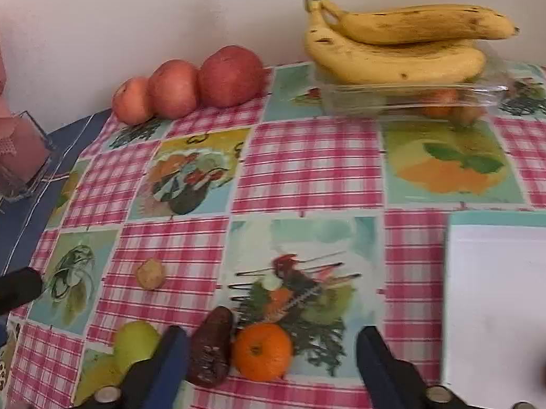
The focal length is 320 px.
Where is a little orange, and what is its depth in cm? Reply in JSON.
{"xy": [263, 351], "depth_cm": 17.9}
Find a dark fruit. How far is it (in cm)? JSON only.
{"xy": [211, 338], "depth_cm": 19.5}
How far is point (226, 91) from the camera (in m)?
0.33
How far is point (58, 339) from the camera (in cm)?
26.3
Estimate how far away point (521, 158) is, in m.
0.21
